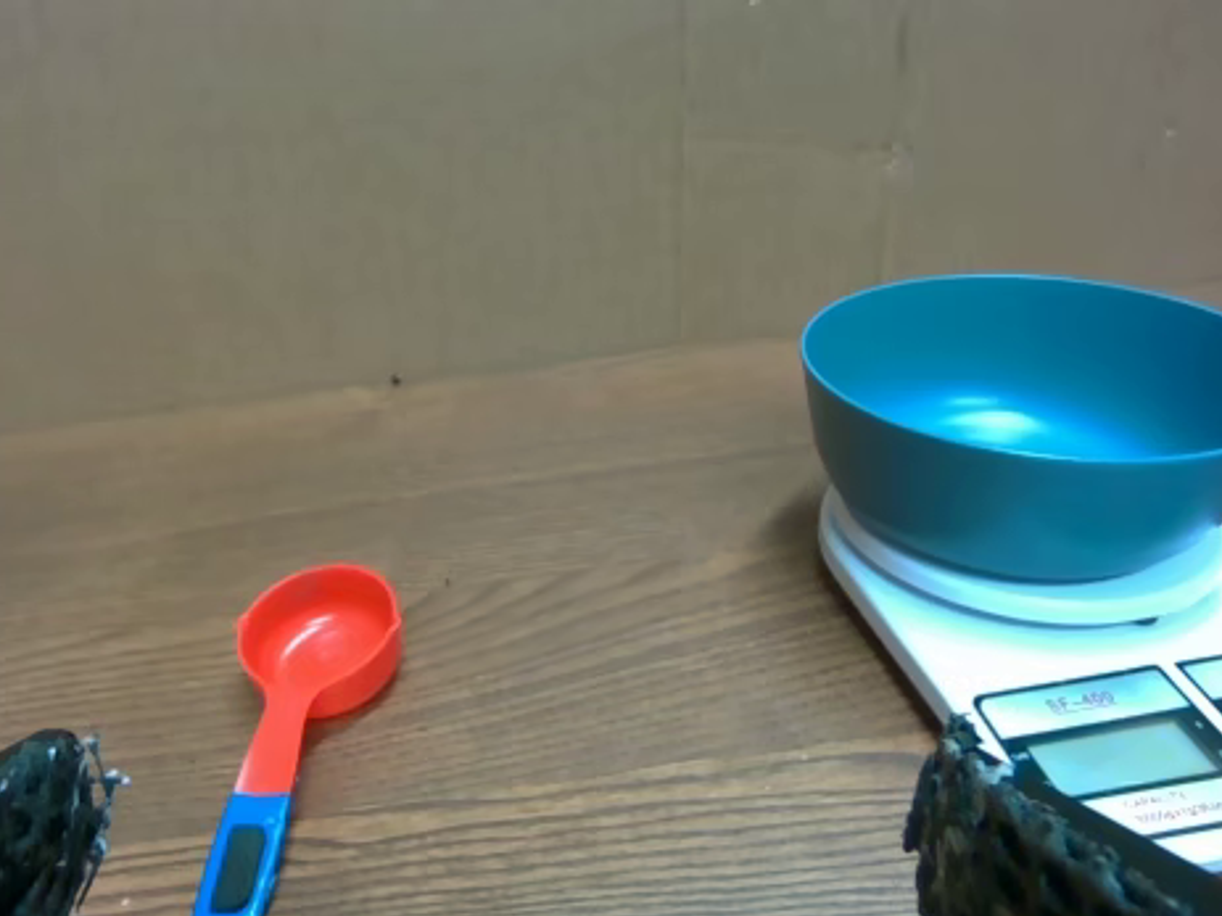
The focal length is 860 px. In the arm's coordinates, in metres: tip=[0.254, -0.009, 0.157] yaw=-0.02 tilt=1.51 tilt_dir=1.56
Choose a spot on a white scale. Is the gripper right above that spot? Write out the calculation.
White scale: at (1178, 714)
Spot straight below the gripper: below the picture
Gap right in the picture ≈ 0.202 m
Gap up in the picture ≈ 0.134 m
Picture right, in the arm's axes = (cos(yaw), sin(yaw)) = (cos(-0.02), sin(-0.02)) = (1.000, -0.020)
Picture up, in the arm's axes = (-sin(yaw), cos(yaw)) = (0.020, 1.000)
Move = gap right × picture right + gap up × picture up = 0.202 × (1.000, -0.020) + 0.134 × (0.020, 1.000) = (0.205, 0.130) m
Goal = tip + move = (0.254, -0.009) + (0.205, 0.130) = (0.459, 0.121) m
Length of the move = √(0.205² + 0.130²) = 0.243 m
Lined up (within 0.02 m)? 0.243 ≥ 0.02, so no
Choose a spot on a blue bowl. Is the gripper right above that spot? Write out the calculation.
Blue bowl: at (1059, 418)
Spot straight below the gripper: below the picture
Gap right in the picture ≈ 0.236 m
Gap up in the picture ≈ 0.281 m
Picture right, in the arm's axes = (cos(yaw), sin(yaw)) = (cos(-0.02), sin(-0.02)) = (1.000, -0.020)
Picture up, in the arm's axes = (-sin(yaw), cos(yaw)) = (0.020, 1.000)
Move = gap right × picture right + gap up × picture up = 0.236 × (1.000, -0.020) + 0.281 × (0.020, 1.000) = (0.242, 0.276) m
Goal = tip + move = (0.254, -0.009) + (0.242, 0.276) = (0.496, 0.267) m
Length of the move = √(0.242² + 0.276²) = 0.367 m
Lined up (within 0.02 m)? 0.367 ≥ 0.02, so no
